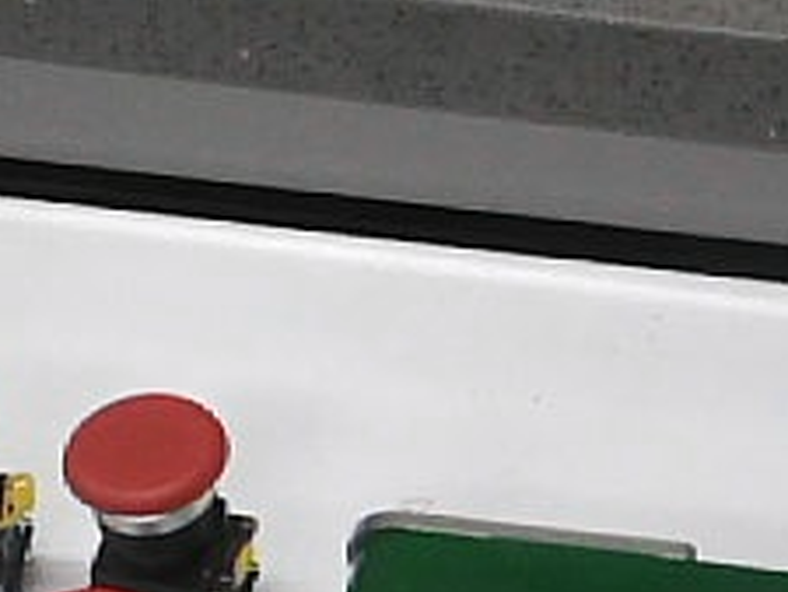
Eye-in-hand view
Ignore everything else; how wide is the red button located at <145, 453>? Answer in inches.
1.5 inches
